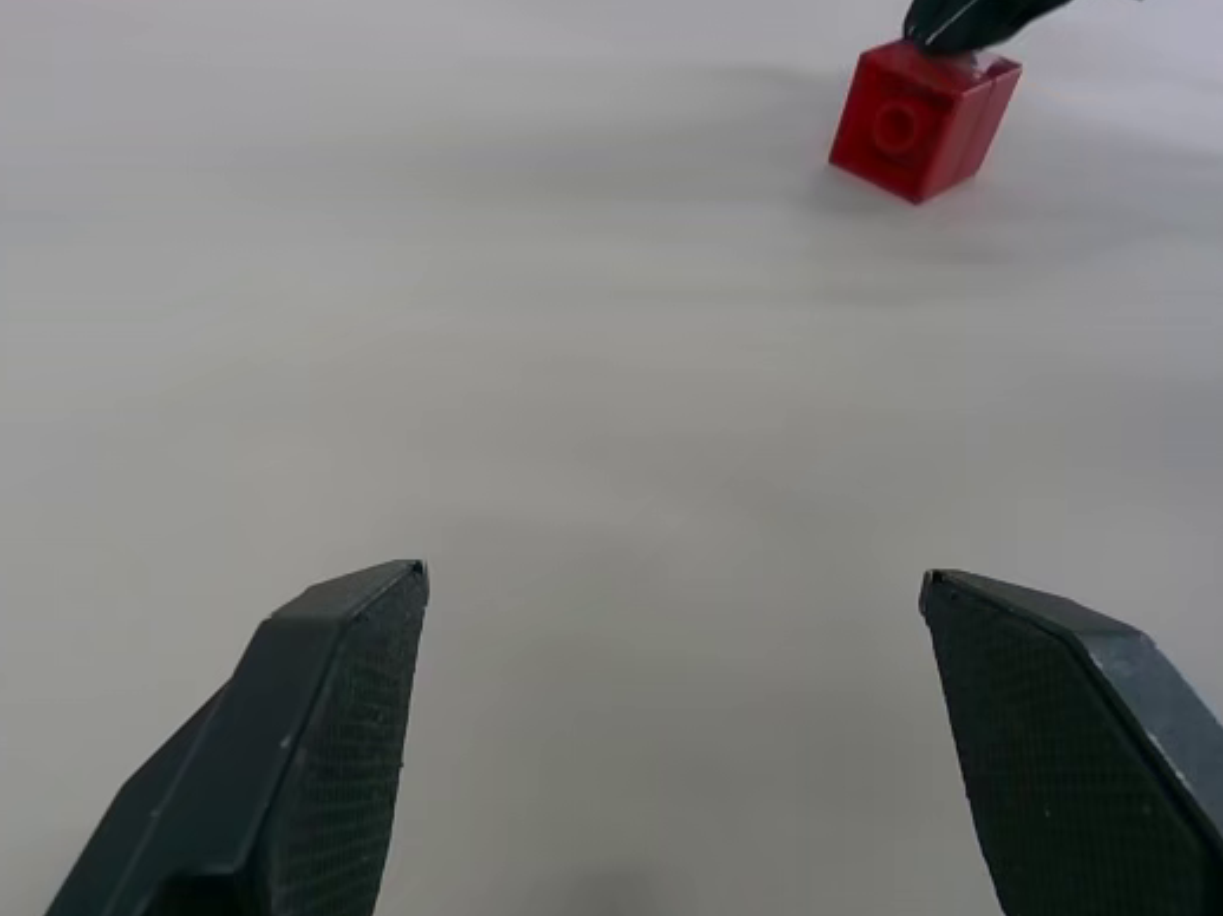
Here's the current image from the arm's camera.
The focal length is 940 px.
1. Planning a pinch grasp: is the red cube narrower than the 100 mm finger gap? Yes or no?
Yes
